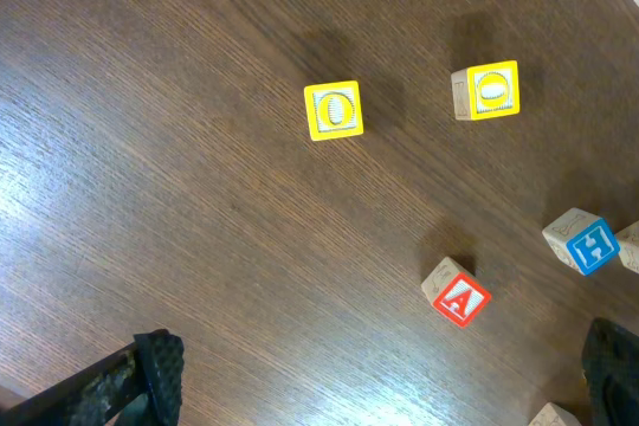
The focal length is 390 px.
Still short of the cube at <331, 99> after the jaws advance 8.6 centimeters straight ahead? Yes
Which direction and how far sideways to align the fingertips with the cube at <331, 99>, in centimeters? My estimate is 2.1 centimeters left.
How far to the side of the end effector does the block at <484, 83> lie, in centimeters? Roughly 6.6 centimeters right for the block at <484, 83>.
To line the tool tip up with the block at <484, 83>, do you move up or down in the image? Up, in the image.
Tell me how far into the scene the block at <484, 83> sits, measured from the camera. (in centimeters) It's 22.1 centimeters away.
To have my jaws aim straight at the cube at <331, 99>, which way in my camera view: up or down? Direction: up.
